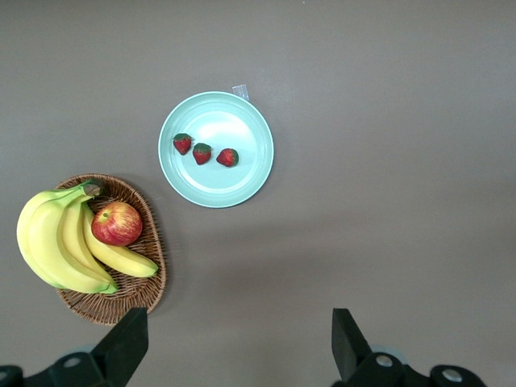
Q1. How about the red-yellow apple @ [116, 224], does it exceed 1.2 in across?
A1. yes

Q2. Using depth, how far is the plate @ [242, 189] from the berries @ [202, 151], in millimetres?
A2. 95 mm

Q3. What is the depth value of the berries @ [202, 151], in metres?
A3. 0.533 m

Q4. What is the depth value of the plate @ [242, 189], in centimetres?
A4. 55.8 cm

